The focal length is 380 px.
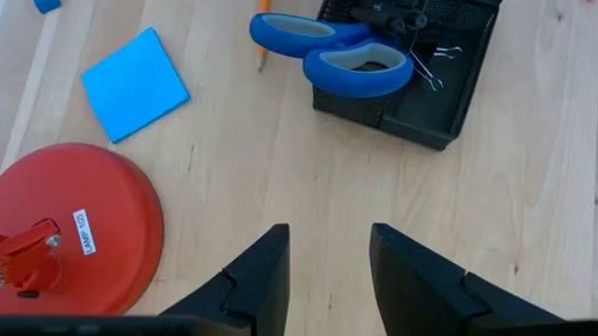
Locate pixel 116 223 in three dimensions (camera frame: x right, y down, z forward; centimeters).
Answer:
(-13.5, 4.1, 27.1)

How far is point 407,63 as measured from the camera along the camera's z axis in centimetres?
17.4

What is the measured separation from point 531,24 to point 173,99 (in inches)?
11.69

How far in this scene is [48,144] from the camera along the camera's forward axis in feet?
1.045

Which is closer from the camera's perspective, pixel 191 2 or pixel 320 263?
pixel 320 263

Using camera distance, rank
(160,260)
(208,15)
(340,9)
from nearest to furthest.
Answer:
1. (340,9)
2. (160,260)
3. (208,15)

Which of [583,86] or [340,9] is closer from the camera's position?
[340,9]

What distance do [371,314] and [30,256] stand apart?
0.765ft

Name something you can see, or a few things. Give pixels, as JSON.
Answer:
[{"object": "organizer", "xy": [411, 72]}]

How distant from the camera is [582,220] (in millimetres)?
272

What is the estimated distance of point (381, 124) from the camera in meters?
0.278

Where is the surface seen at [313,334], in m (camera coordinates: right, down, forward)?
(0.010, 0.121, 0.267)

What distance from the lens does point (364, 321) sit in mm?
267

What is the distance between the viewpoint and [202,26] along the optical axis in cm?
33.2

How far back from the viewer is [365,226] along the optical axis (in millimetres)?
282

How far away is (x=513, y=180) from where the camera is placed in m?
0.282

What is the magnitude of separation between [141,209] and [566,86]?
1.106 ft
